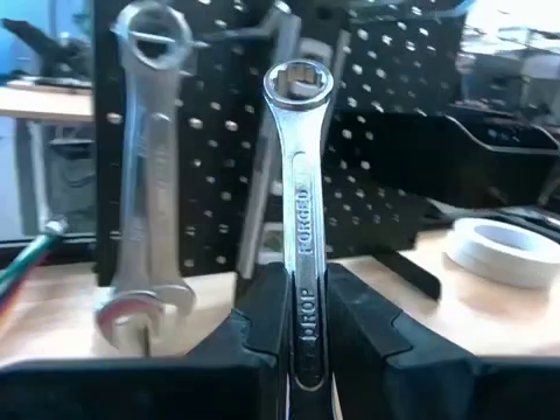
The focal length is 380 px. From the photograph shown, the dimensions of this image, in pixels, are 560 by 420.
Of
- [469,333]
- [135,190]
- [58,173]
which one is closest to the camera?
[135,190]

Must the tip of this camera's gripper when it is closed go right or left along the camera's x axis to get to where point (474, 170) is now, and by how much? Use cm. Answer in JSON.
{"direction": "right", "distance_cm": 10.9}

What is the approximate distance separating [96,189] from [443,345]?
22.9cm

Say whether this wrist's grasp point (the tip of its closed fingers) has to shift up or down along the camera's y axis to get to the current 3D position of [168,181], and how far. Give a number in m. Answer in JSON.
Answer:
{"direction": "up", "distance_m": 0.032}

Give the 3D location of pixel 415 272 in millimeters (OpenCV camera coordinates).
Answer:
(131, 61, 368)

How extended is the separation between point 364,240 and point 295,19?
21.5 centimetres

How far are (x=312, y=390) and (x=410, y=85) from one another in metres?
0.302

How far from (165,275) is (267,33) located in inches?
6.20

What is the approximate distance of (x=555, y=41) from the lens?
160.03 inches

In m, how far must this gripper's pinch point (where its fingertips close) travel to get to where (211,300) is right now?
0.201

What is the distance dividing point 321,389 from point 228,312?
0.205 meters

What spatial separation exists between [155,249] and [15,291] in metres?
0.139

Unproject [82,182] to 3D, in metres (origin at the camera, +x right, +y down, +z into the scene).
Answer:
(-1.119, -0.155, 2.102)

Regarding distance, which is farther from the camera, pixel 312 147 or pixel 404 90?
pixel 404 90

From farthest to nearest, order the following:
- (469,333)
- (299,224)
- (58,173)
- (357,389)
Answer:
(58,173) → (469,333) → (299,224) → (357,389)

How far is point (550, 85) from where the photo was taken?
13.592ft

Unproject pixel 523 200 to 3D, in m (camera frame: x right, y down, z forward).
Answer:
(0.162, -0.007, 0.253)

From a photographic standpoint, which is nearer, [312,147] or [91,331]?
[312,147]

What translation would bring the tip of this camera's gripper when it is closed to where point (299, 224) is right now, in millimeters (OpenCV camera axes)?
(-2, -16, -1)

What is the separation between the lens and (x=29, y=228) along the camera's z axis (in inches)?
78.39

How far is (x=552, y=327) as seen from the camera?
33.2cm

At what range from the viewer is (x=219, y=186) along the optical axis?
0.269 metres

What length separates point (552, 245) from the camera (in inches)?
16.82

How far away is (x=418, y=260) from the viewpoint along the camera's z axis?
0.428 meters

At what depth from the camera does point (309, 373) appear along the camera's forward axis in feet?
0.286

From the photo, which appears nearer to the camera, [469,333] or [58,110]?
[469,333]

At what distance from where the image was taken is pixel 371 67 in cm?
30.3
